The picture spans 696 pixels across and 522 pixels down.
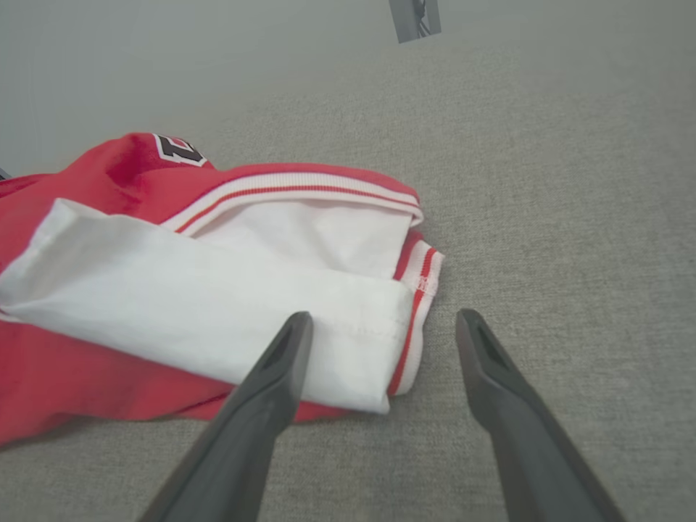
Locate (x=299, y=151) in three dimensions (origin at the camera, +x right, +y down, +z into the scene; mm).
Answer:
(-32, -73, 248)

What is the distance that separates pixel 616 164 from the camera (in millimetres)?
151

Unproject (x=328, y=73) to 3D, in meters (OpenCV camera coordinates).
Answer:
(-0.016, -0.162, 0.325)

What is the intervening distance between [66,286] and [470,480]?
0.15 metres

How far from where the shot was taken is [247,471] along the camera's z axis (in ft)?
0.20

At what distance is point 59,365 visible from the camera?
0.16m

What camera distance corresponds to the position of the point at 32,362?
0.16m

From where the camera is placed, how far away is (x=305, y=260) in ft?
0.41

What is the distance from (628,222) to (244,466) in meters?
0.16

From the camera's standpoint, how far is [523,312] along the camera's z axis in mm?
126

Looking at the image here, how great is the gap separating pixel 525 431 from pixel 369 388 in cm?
4.5

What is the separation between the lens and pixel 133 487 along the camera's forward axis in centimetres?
14.6

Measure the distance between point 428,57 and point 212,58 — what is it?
1.680ft

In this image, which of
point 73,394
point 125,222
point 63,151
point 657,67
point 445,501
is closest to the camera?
point 445,501

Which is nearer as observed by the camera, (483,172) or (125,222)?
(125,222)

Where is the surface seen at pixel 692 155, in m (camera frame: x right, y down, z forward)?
(0.148, -0.046, 0.141)

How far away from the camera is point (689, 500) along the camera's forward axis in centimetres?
8.0

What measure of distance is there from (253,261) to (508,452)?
9.4cm

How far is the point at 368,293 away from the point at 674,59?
227 mm

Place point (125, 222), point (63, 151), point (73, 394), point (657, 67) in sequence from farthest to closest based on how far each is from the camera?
point (63, 151)
point (657, 67)
point (73, 394)
point (125, 222)

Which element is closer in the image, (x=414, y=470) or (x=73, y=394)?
(x=414, y=470)

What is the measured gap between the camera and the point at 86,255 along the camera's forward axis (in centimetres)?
12.7

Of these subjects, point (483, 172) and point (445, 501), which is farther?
point (483, 172)
